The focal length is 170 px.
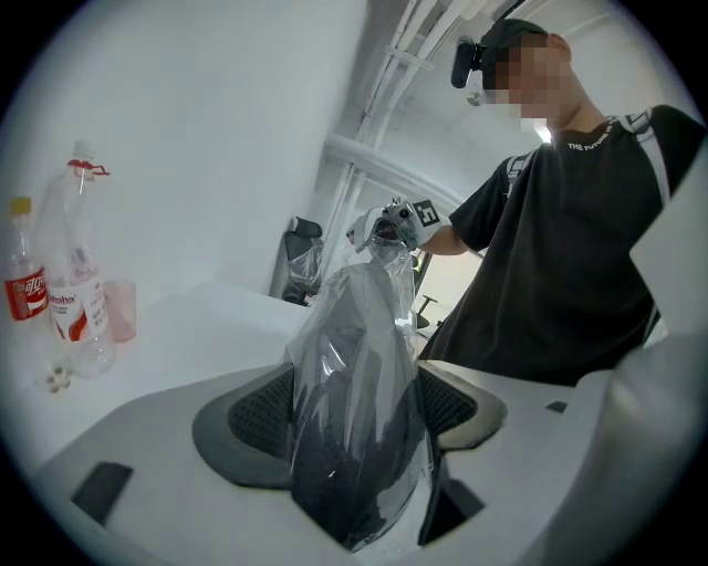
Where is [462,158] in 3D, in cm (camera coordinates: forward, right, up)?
(182.1, 155.2, 179.1)

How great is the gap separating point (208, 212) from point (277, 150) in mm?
497

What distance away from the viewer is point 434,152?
1823 millimetres

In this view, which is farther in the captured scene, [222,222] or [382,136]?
[382,136]

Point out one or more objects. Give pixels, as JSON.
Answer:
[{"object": "dark shoe", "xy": [355, 442]}]

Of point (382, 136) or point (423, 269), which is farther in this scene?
point (423, 269)

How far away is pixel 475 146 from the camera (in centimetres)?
173.8

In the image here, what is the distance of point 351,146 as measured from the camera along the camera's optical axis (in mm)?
1555

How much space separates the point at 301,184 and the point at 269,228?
638mm

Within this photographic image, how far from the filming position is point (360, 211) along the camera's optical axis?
2.132 meters

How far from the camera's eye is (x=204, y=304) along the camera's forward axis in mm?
372

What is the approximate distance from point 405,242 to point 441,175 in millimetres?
2378

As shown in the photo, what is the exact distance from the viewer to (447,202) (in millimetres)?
1859

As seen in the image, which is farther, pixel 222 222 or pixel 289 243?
pixel 289 243

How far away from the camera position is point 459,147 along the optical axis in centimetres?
177.8

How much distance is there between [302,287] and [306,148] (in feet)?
3.564

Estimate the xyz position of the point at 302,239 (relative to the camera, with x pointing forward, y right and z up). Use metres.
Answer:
(1.542, -0.505, 0.420)

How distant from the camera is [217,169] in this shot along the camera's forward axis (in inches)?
13.26
